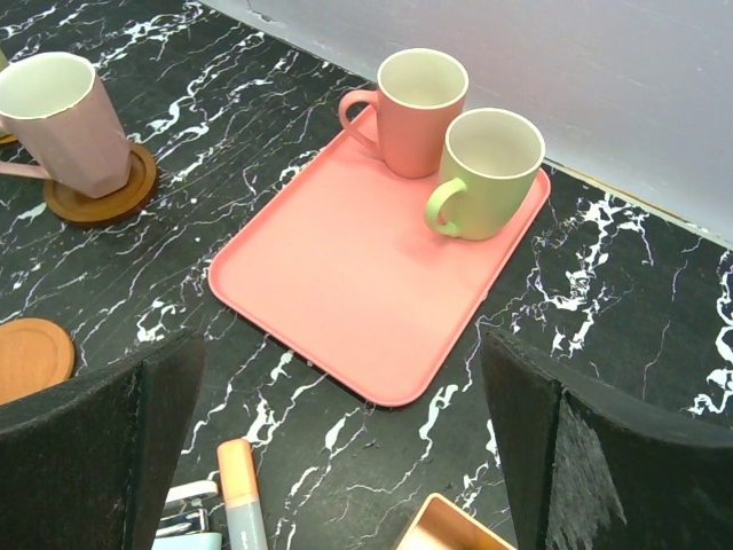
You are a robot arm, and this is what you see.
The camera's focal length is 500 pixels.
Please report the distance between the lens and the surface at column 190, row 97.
The distance between the lens and the surface at column 190, row 97 is 578 millimeters.
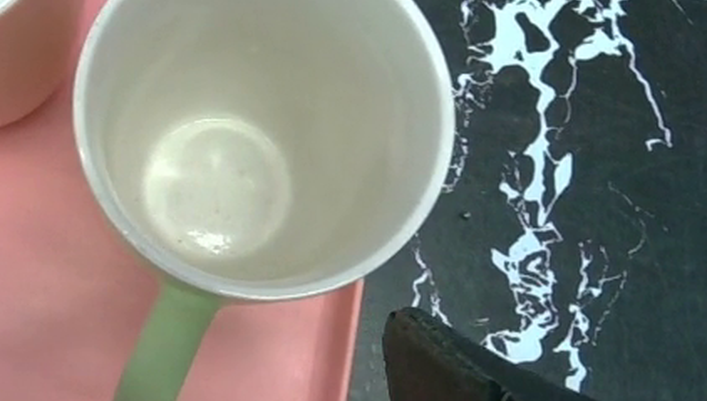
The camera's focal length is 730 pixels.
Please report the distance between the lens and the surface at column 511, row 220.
The distance between the lens and the surface at column 511, row 220 is 282 millimeters.
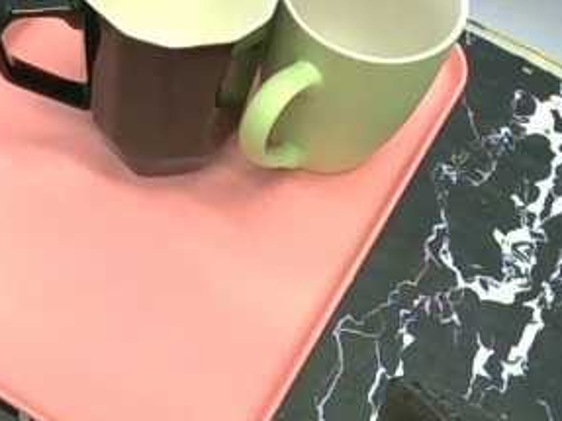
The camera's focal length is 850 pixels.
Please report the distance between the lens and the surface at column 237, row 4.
The distance between the lens and the surface at column 237, row 4 is 346 millimeters.
